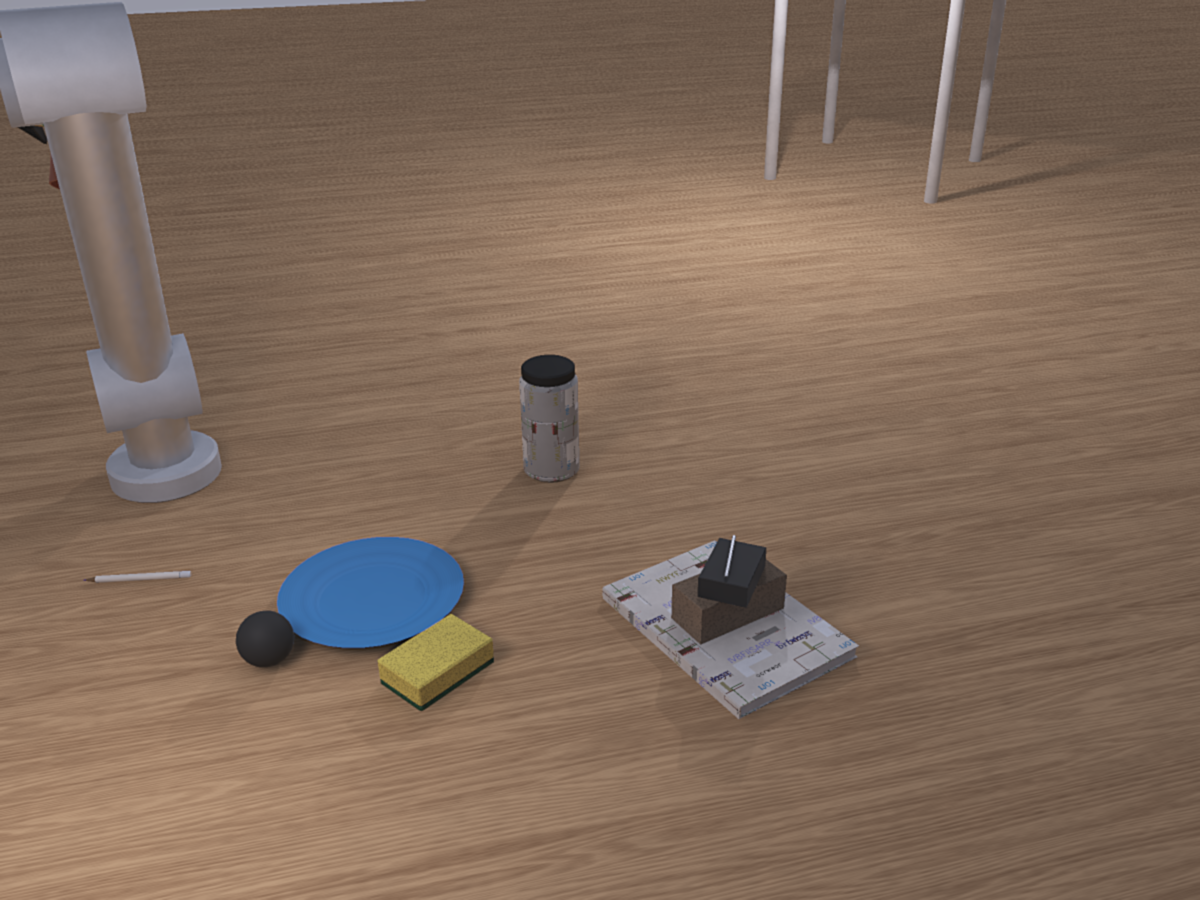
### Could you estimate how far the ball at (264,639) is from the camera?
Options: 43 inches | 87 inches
43 inches

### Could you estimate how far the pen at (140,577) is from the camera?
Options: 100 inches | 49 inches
49 inches

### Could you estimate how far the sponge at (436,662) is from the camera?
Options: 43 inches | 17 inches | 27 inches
43 inches

